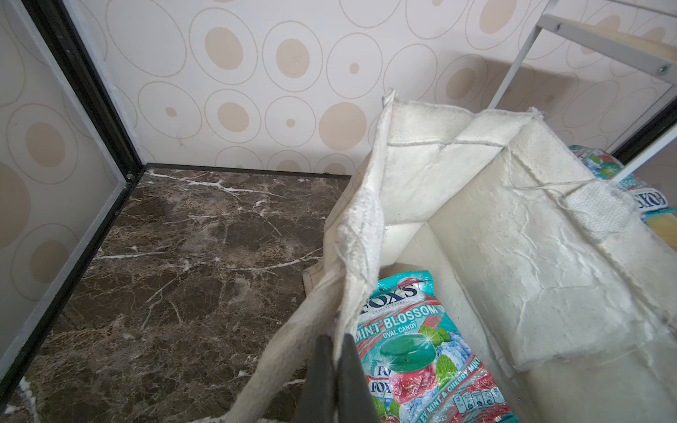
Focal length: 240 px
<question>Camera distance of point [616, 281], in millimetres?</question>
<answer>Point [616, 281] sits about 180 mm away.</answer>
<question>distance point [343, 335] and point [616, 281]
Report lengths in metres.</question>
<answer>I get 0.225 m.</answer>
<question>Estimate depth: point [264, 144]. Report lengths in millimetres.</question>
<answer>Depth: 521 mm.</answer>
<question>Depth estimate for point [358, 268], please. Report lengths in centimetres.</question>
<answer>9.4 cm or so.</answer>
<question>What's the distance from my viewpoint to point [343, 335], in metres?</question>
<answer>It's about 0.083 m away.</answer>
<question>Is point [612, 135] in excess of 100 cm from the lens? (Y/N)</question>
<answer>N</answer>
